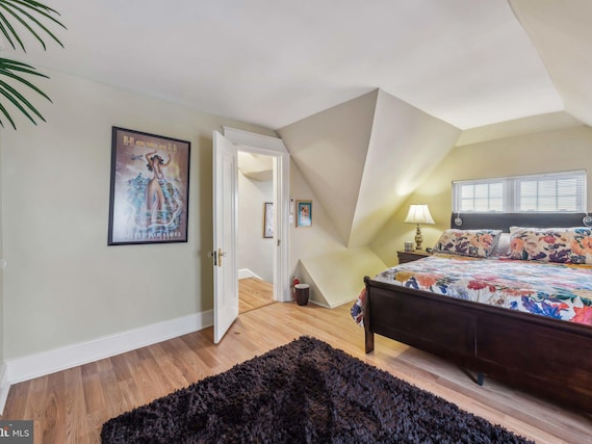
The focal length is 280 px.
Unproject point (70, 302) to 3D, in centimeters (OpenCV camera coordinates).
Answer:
(-190, 67, 238)

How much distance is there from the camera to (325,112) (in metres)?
3.16

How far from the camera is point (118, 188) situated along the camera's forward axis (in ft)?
8.41

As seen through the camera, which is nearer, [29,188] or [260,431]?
[260,431]

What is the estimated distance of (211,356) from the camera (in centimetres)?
256

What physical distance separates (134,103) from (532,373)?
3.82 metres

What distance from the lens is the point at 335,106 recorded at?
3.03 meters

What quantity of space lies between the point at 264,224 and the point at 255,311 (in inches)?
80.3

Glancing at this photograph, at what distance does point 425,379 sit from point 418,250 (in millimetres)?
2450

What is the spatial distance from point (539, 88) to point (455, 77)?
924mm

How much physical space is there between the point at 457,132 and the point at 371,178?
1.48 metres

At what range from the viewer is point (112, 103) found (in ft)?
8.35

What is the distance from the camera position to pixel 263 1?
1.59m

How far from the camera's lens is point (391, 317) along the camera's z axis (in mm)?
2530

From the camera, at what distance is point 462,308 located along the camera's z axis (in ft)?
7.05

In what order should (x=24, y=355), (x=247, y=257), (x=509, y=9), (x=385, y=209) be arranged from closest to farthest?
(x=509, y=9) → (x=24, y=355) → (x=385, y=209) → (x=247, y=257)

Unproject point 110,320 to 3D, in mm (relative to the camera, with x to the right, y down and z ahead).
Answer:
(-1681, 897, 2566)

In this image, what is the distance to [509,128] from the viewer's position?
143 inches

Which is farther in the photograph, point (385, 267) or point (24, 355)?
point (385, 267)

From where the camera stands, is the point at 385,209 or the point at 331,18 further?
the point at 385,209

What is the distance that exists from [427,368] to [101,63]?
141 inches

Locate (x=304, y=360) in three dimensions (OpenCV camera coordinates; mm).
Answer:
(73, 1190, 2440)

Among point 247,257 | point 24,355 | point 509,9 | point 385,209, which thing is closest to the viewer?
point 509,9
